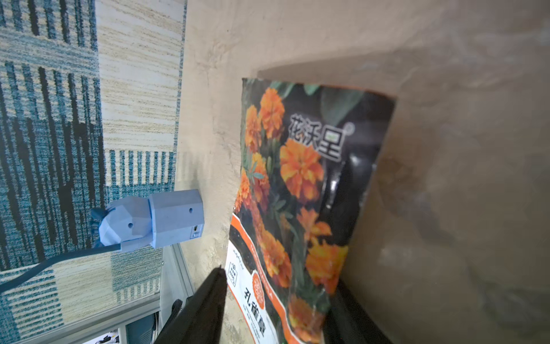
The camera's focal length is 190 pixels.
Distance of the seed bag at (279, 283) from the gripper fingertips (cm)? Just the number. 0.5
